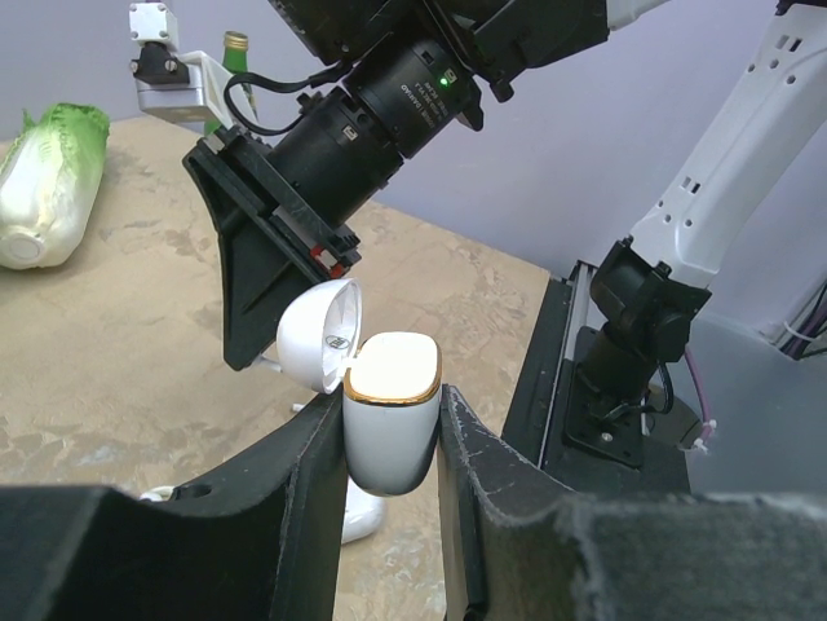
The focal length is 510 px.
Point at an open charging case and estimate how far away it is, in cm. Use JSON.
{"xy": [390, 446], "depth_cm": 11.0}
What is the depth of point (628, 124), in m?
0.647
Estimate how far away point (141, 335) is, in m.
0.418
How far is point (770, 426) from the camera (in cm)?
52.7
